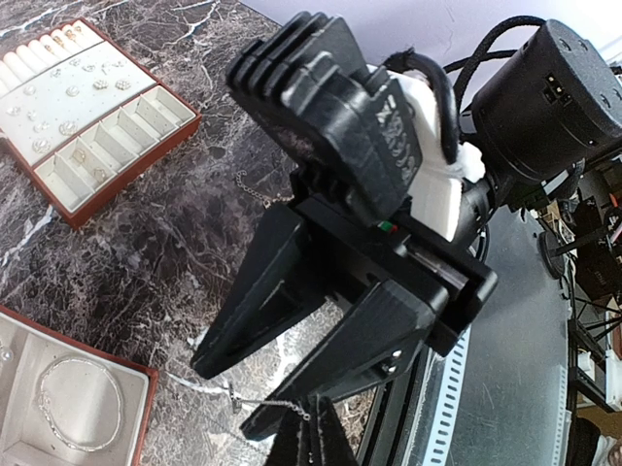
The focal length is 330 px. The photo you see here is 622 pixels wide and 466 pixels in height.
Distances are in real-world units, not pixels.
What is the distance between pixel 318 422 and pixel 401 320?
0.144ft

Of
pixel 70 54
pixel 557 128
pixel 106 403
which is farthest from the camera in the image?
pixel 70 54

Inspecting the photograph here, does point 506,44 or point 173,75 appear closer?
point 173,75

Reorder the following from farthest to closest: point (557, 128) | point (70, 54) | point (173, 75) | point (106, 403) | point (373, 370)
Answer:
point (173, 75) > point (70, 54) > point (106, 403) > point (373, 370) > point (557, 128)

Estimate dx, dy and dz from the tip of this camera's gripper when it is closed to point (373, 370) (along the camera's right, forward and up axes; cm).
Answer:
(2.8, 4.1, -0.5)

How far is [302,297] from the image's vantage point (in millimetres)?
160

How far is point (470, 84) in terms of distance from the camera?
49.0cm

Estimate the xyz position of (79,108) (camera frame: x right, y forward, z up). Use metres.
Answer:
(-0.197, 0.234, 0.111)

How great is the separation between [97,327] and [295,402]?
190 mm

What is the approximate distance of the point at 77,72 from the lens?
0.799 feet

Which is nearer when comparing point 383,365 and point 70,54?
point 383,365

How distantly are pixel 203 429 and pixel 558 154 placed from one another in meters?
0.27

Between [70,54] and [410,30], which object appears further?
[410,30]

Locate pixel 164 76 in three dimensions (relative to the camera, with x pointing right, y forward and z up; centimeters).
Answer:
(-15.2, 31.8, 17.4)

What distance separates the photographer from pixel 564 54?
0.09m

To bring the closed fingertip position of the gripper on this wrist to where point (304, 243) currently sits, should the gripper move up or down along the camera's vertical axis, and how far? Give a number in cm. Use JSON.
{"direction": "up", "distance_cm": 5.0}

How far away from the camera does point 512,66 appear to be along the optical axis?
11.1cm

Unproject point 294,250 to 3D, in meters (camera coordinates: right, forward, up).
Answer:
(-0.003, 0.136, -0.007)

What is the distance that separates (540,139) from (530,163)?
0.047 ft

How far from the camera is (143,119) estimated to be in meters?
0.26

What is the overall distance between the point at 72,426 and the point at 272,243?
199 millimetres

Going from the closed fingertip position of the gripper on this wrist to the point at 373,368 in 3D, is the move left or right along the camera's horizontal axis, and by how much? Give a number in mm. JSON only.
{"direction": "right", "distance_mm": 28}

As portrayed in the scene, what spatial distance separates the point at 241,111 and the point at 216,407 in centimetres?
29.4

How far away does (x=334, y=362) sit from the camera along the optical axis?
104mm

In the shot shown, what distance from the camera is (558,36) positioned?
9.0 centimetres

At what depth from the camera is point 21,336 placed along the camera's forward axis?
16.0 centimetres

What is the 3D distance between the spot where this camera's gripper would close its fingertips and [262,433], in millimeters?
29
